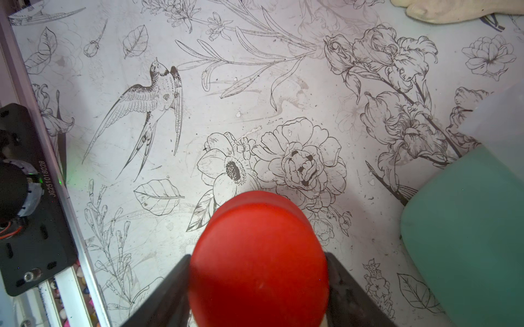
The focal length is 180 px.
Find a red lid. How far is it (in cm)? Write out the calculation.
Position in the image: (259, 266)
Endpoints: (191, 259), (325, 259)
Apparent size = 325 − 191 = 134 px
Real size ≈ 6.1 cm
Depth = focal length × real size ÷ apparent size = 180 × 6.1 ÷ 134 = 8.2 cm
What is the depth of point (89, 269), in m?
0.208
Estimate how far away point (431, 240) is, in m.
0.164
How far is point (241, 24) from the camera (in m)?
0.247
